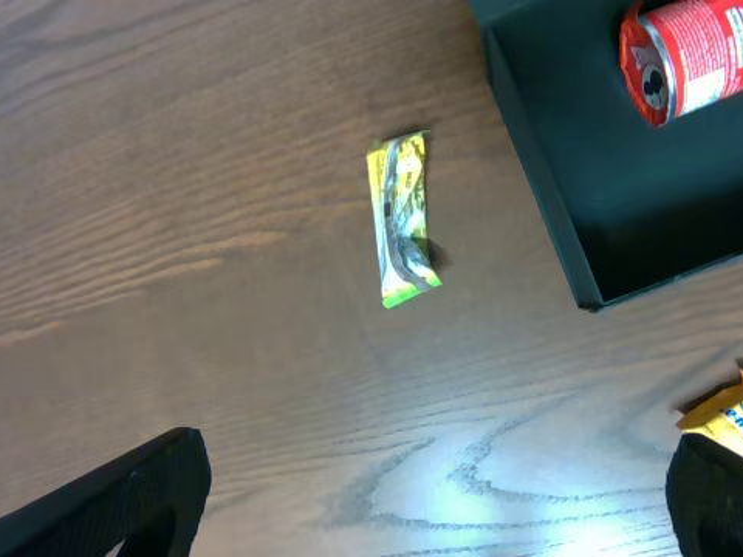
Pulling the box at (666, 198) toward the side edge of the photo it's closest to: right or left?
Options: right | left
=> right
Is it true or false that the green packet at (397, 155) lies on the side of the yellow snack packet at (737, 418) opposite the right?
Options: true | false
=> true
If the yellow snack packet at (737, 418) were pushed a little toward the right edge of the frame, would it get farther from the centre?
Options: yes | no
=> yes
